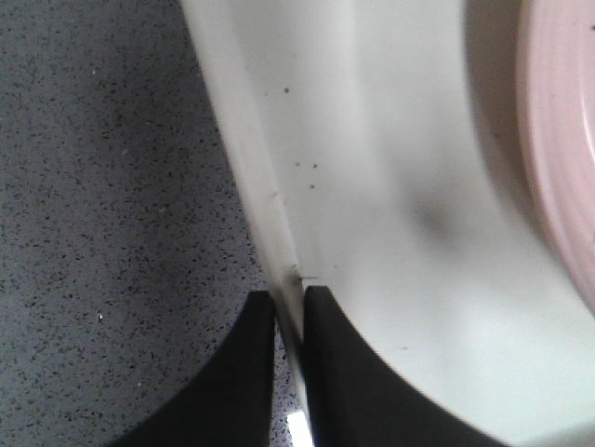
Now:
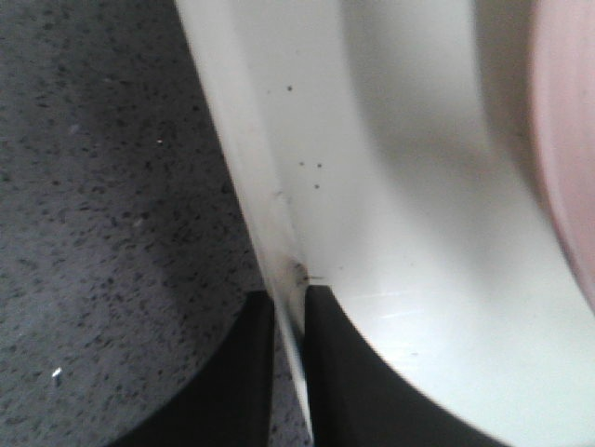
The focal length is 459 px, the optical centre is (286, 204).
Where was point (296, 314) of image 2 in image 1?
moved
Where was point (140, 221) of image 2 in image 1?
[163, 209]
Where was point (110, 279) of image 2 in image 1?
[141, 247]
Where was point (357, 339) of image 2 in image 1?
on the gripper
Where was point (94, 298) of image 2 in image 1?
[129, 259]
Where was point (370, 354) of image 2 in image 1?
on the gripper
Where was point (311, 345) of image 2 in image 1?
on the gripper
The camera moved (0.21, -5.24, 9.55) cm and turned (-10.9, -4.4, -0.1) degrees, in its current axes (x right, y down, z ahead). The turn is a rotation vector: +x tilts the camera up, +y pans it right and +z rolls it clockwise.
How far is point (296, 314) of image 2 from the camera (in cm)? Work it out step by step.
Same point in image 1: it moved, so can't triangulate
Depth ≈ 14.2 cm
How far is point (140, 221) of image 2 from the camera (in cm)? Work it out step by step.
Same point in image 1: (163, 209)
Lens distortion: small
With the camera's turn undone = (163, 209) rotated by (10.9, 4.4, 0.1) degrees = (199, 121)
Disparity in y = 121 - 221 = -100 px
Pixels from centre = 121 - 204 = -83 px
Depth = (focal length × move down - pixels from centre × move ahead) / disparity = (459 × (-5.24) - (-83) × 9.55) / (-100) = (-2405.16 - (-792.65)) / (-100) = -1612.51 / (-100) = 16.1 cm
